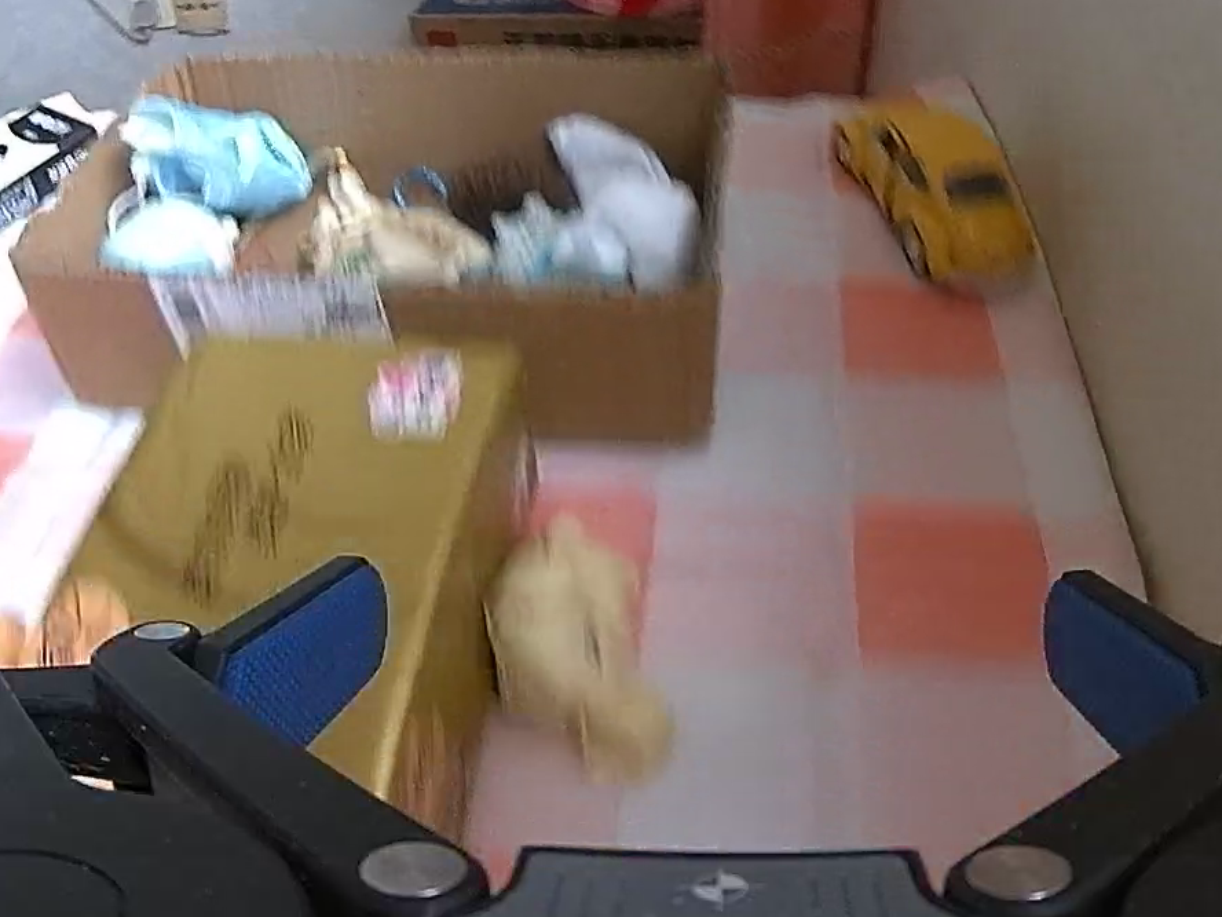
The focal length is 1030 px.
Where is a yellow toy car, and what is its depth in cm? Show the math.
Position in the image: (933, 171)
Edges: (890, 223), (997, 148)
Span in the image = sqrt((997 - 890)^2 + (223 - 148)^2) = 131 px
Physical span ≈ 5.1 cm
Distance from the camera = focal length * physical span / span in the image = 1030 * 5.1 / 131 = 40.1 cm
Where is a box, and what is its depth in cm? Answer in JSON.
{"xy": [275, 457], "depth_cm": 22.0}
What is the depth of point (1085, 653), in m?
0.122
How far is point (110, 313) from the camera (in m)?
0.277
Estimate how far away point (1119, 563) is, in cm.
27.6
